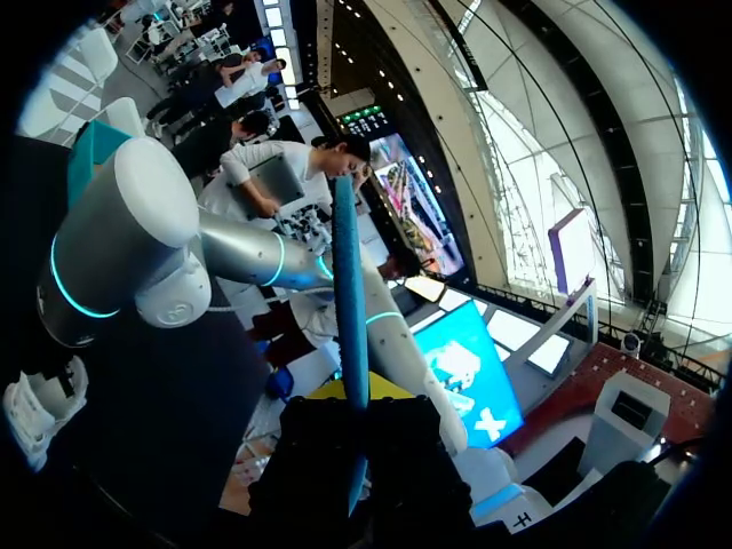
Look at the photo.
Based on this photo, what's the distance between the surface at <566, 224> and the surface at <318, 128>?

approx. 7.64 m

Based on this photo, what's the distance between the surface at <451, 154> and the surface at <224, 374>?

approx. 6.64 m

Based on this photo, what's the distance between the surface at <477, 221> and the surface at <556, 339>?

approx. 4.48 m

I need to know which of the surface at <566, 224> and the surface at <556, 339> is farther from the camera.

the surface at <556, 339>

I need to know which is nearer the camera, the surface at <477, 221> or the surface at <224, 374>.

the surface at <224, 374>

